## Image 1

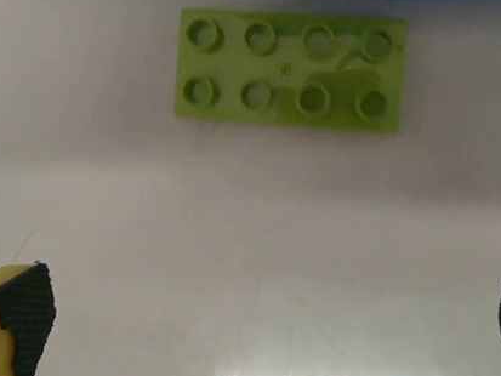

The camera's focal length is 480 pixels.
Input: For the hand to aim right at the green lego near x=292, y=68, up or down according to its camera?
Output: up
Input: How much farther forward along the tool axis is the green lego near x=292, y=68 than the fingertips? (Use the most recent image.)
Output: 0.055 meters
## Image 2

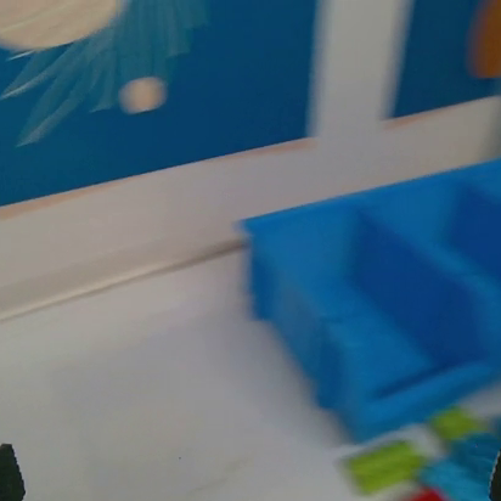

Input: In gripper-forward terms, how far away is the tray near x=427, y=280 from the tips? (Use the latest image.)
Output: 0.362 meters
